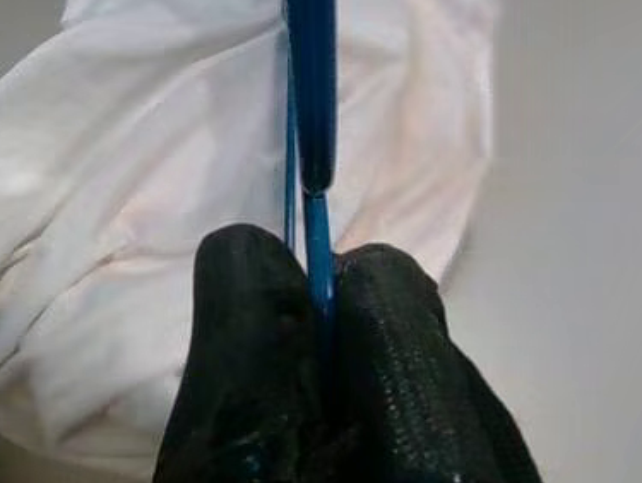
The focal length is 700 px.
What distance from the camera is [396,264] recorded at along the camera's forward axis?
86 millimetres

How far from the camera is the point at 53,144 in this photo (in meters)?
0.24

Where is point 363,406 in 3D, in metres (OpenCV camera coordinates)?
(0.004, 0.016, 0.066)

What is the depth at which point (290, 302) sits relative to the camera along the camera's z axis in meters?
0.08

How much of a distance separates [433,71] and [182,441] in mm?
232

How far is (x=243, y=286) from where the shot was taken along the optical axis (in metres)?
0.08

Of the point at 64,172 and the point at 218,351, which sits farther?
the point at 64,172

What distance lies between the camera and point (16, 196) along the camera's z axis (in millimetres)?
224

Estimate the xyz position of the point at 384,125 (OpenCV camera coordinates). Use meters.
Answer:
(0.022, -0.040, 0.241)

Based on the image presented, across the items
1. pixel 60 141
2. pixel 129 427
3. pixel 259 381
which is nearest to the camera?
pixel 259 381

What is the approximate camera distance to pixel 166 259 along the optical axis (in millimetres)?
213

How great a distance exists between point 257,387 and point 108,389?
139 millimetres

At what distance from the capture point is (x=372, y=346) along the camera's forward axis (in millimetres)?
71

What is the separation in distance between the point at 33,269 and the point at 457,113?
161mm

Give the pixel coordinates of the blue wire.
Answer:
(305, 17)

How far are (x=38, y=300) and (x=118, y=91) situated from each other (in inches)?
3.49

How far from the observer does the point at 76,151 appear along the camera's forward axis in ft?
0.79

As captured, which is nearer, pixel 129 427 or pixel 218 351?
pixel 218 351
